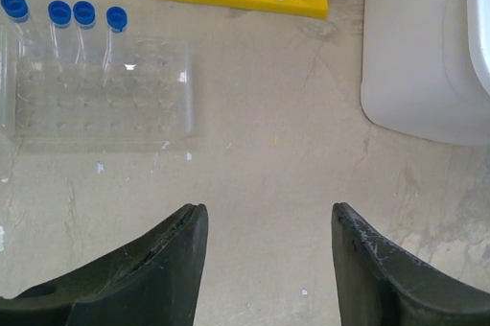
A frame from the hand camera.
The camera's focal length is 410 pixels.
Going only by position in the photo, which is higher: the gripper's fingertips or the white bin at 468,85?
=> the white bin at 468,85
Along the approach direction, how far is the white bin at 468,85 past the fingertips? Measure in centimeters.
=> 15.8 cm
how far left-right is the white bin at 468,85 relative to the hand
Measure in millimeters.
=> right 143 mm
